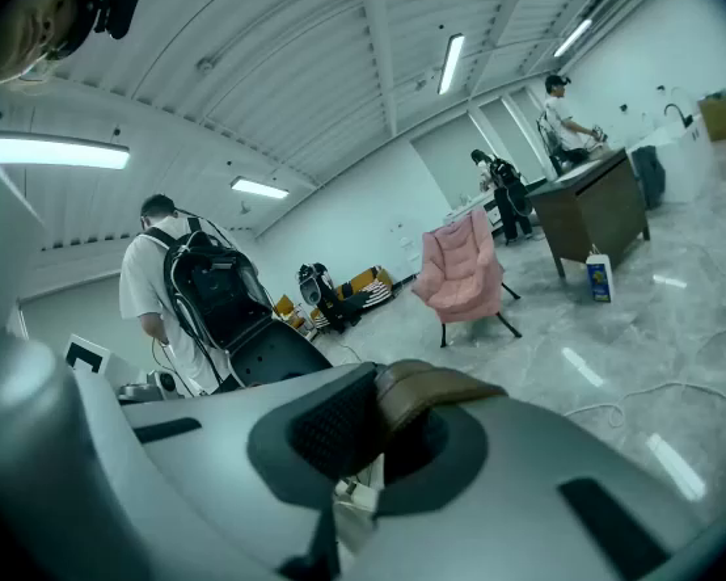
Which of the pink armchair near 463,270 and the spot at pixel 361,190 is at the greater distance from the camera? the spot at pixel 361,190
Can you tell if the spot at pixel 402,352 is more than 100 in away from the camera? no
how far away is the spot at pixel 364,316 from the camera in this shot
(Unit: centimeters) 360.9 cm
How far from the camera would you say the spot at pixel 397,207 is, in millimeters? 3610 mm
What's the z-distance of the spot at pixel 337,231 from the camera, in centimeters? 394.4 cm
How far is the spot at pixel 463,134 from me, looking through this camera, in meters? 3.046 m
